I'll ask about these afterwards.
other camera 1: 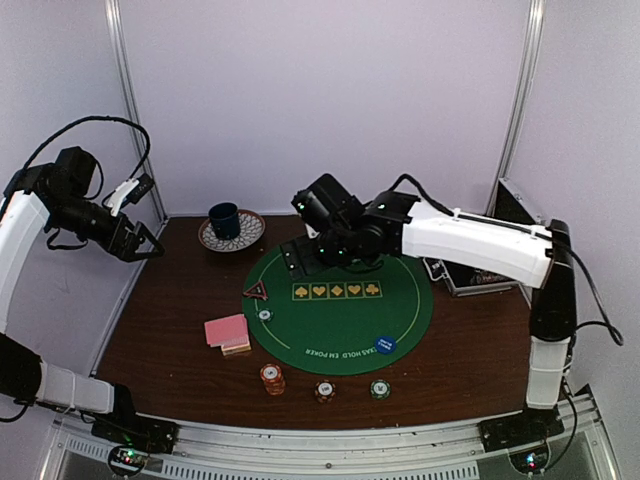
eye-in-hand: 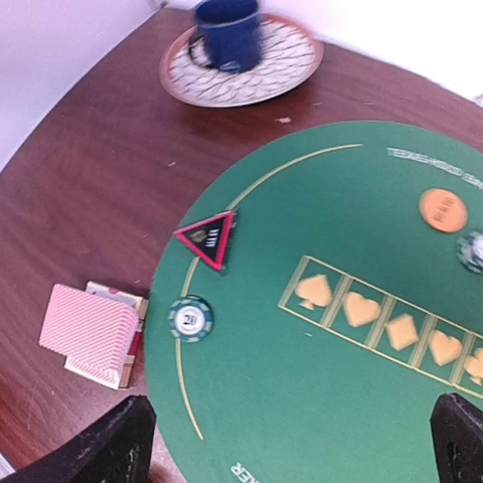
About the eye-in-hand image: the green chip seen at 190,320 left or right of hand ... Left
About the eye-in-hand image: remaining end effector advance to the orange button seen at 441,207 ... 26 centimetres
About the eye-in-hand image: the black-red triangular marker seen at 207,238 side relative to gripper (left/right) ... Left
